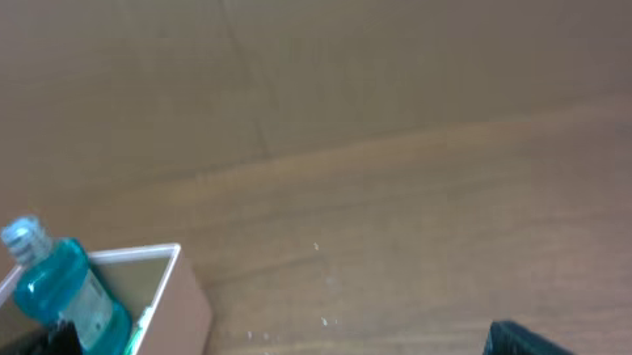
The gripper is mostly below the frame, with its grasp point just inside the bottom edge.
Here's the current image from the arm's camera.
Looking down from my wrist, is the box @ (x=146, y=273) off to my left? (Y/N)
Y
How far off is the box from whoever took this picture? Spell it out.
forty-three centimetres
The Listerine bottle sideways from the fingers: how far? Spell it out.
left: nineteen centimetres
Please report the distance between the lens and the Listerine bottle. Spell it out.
thirty-eight centimetres
